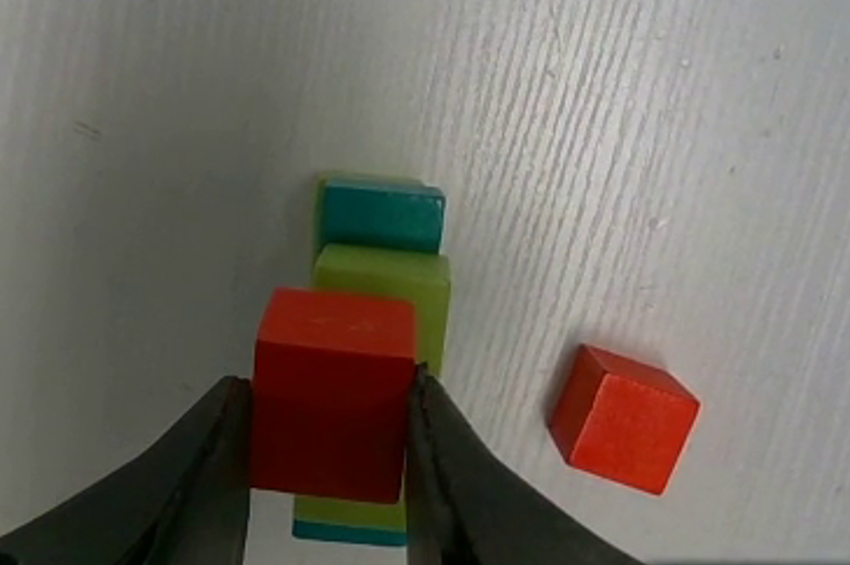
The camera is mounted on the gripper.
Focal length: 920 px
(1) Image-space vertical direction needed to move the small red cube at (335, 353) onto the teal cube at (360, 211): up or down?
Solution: up
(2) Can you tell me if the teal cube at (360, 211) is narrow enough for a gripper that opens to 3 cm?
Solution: yes
